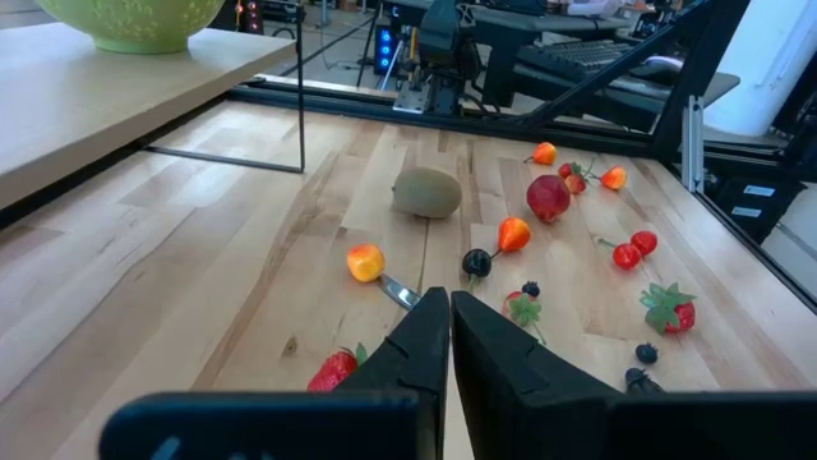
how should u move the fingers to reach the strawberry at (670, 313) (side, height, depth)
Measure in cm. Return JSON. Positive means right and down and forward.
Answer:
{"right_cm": 19.4, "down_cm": 11.5, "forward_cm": 18.9}
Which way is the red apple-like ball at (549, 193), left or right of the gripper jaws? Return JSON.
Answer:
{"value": "right"}
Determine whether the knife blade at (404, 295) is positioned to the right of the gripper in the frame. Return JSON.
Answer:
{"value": false}
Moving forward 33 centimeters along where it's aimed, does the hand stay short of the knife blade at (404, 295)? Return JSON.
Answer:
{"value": false}
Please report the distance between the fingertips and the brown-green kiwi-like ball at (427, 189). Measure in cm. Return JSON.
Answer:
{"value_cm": 31.8}
